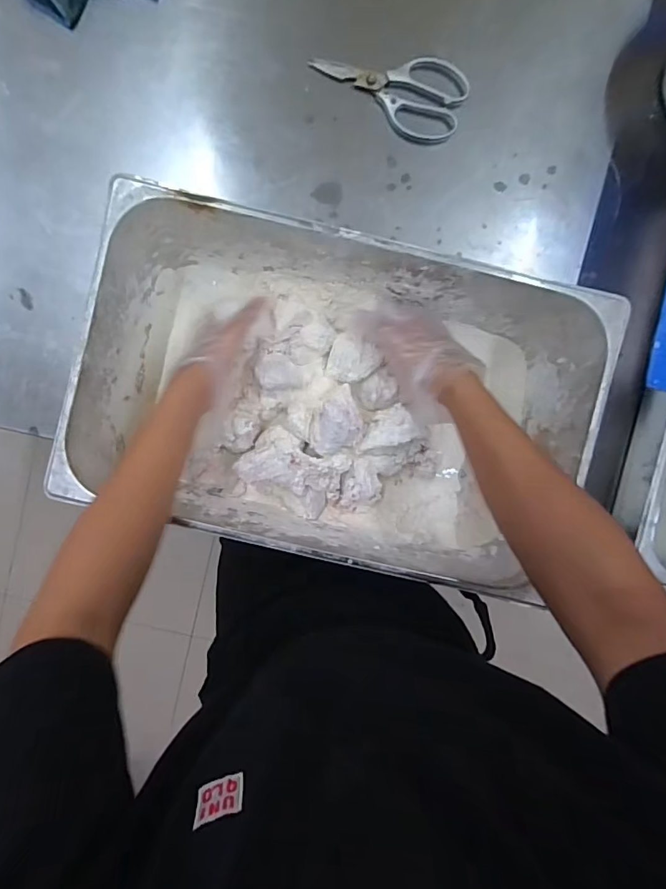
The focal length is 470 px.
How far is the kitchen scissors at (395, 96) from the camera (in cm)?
58.5
